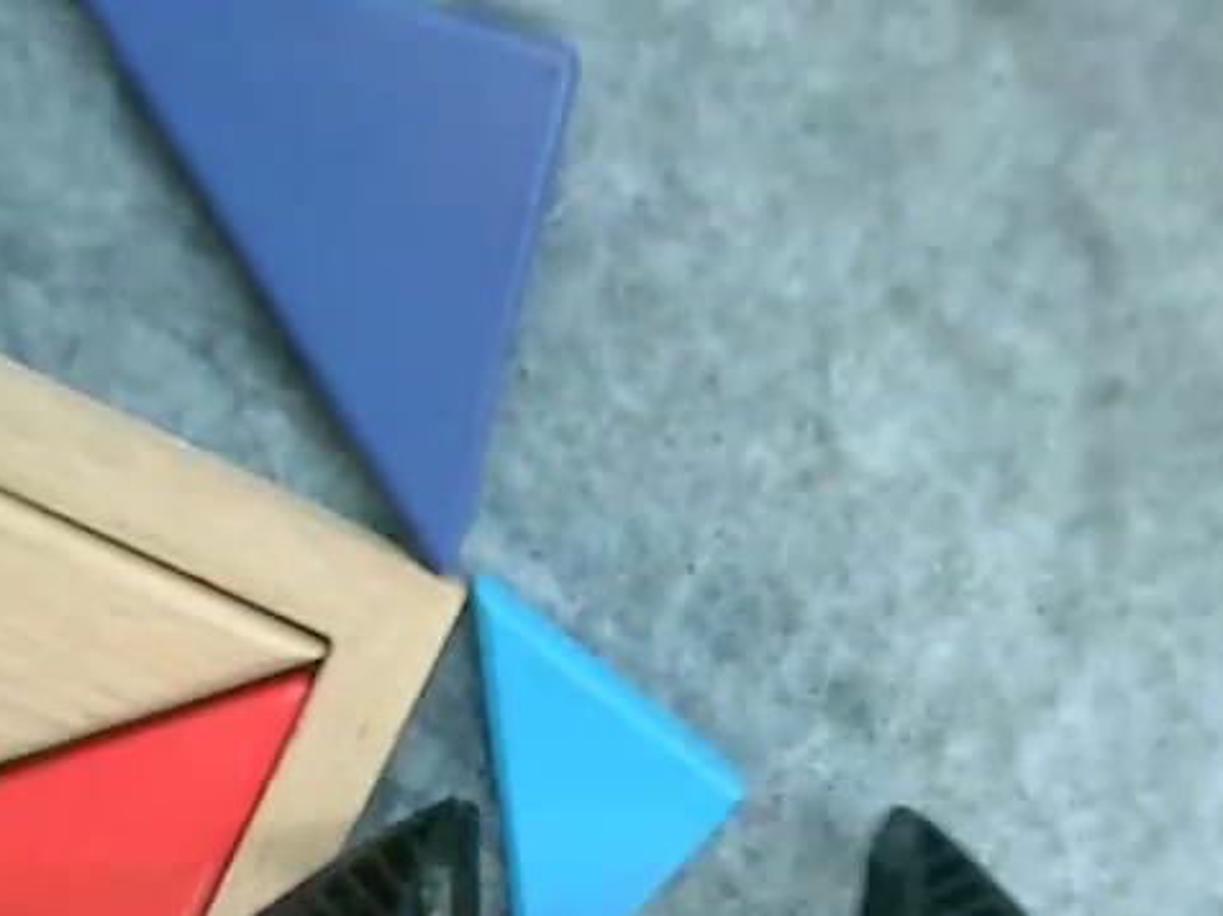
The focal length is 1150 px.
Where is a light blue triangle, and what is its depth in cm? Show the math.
Location: (585, 773)
Edge pixels: (501, 798), (732, 769)
Apparent size = √((732 - 501)² + (798 - 769)²) = 233 px
True size ≈ 2.3 cm
Depth = focal length · true size / apparent size = 1150 · 2.3 / 233 = 11.4 cm
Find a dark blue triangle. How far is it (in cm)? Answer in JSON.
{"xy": [355, 206], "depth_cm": 10.0}
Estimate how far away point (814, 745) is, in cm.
12.3
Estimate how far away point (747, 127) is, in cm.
10.9
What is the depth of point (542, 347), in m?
0.113
